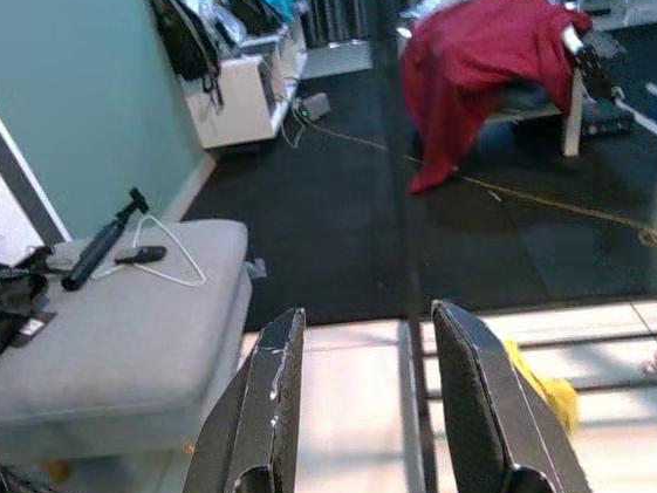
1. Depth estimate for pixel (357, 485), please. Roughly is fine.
~0.79 meters
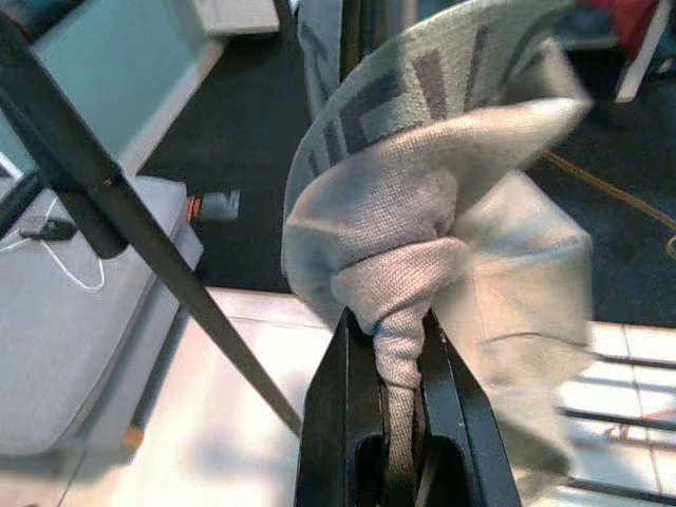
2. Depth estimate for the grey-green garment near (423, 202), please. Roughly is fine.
~0.07 meters
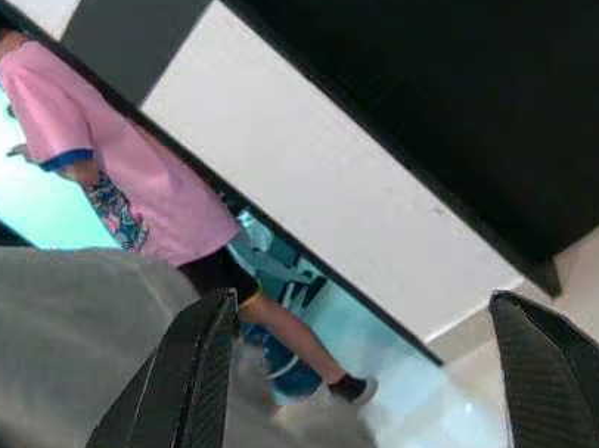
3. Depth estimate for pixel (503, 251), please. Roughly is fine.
~1.09 meters
